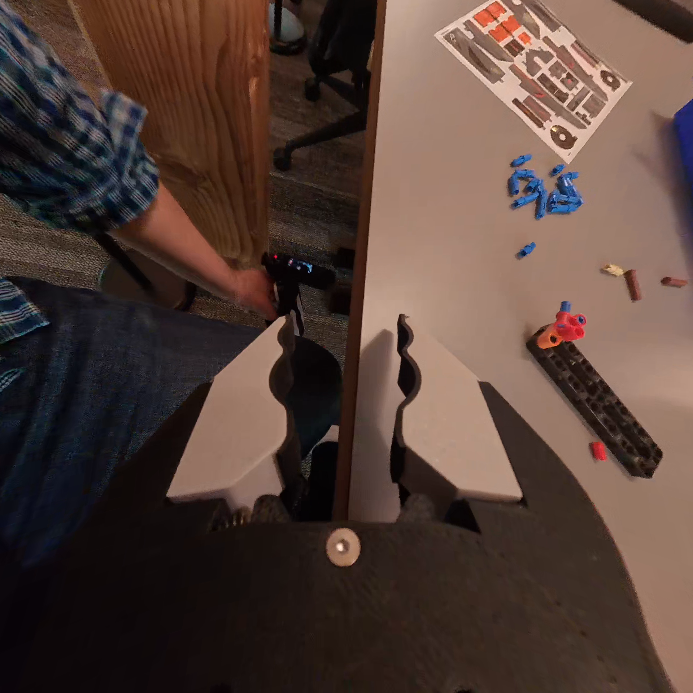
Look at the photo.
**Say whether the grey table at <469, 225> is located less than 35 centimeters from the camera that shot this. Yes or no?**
yes

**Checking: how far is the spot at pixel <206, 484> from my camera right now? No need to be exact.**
That's 6 centimeters.

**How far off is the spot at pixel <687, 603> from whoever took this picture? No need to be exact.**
Its depth is about 17 centimeters.

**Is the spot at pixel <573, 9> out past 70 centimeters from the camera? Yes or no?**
no

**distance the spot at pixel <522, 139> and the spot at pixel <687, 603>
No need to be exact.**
Somewhere around 32 centimeters.

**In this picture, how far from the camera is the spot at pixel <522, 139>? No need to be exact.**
The depth is 23 centimeters.

